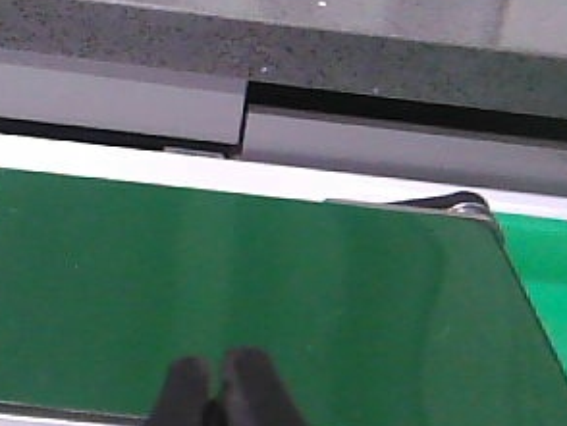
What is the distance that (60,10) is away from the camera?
1.799ft

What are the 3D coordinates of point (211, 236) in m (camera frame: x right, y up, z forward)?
(-0.029, -0.009, 0.378)

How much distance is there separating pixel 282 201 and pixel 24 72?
241 mm

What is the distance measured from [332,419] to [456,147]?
0.354 m

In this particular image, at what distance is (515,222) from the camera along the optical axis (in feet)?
1.698

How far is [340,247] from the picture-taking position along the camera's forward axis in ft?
1.268

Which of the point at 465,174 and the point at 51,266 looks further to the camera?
the point at 465,174

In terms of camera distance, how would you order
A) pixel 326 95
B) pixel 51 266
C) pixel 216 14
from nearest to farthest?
pixel 51 266, pixel 216 14, pixel 326 95

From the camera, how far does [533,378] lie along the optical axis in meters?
0.329

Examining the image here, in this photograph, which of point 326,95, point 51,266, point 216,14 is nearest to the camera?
point 51,266

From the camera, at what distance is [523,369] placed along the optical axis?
13.08 inches

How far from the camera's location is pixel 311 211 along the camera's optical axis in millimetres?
409

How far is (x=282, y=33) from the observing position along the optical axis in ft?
1.842

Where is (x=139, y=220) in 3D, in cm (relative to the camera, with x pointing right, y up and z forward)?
(-5.8, -0.3, 38.0)

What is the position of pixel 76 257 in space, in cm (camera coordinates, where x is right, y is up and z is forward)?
(-7.7, -1.7, 34.9)

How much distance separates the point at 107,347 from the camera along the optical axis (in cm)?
30.6

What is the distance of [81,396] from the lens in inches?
11.16

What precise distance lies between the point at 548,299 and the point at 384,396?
231mm

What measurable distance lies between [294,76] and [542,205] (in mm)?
179

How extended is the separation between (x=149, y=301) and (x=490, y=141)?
344 millimetres

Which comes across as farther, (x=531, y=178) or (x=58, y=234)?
(x=531, y=178)

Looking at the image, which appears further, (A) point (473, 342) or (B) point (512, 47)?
(B) point (512, 47)

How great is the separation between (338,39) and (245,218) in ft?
0.675
